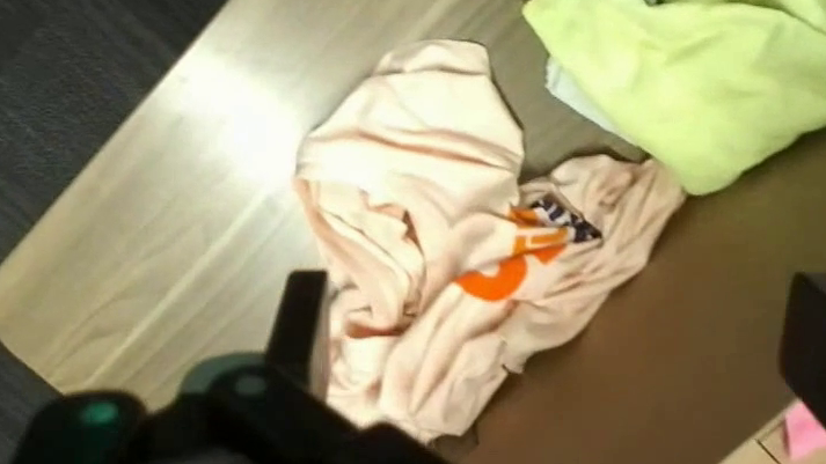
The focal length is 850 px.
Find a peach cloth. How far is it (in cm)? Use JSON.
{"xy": [475, 258], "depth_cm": 55.6}
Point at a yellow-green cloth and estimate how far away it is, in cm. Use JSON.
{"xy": [723, 71], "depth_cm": 50.9}
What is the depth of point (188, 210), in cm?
62.2
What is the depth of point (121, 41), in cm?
131.6
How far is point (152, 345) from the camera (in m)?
0.645
